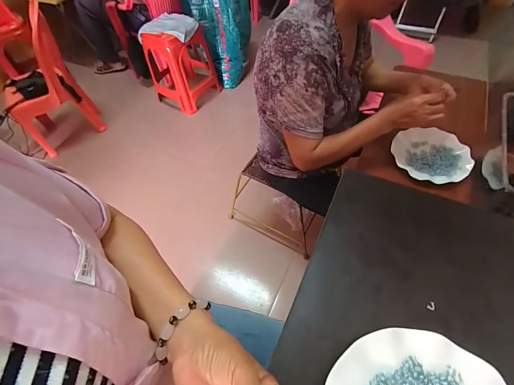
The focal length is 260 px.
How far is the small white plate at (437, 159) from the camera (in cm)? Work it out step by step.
Edges: (390, 145), (474, 164)
True span ≈ 22.1 cm
Apparent span = √((474 − 390)² + (164 − 145)²) = 86 px
Distance from the camera = focal length × true span ÷ apparent span = 260 × 22.1 ÷ 86 = 66.8 cm
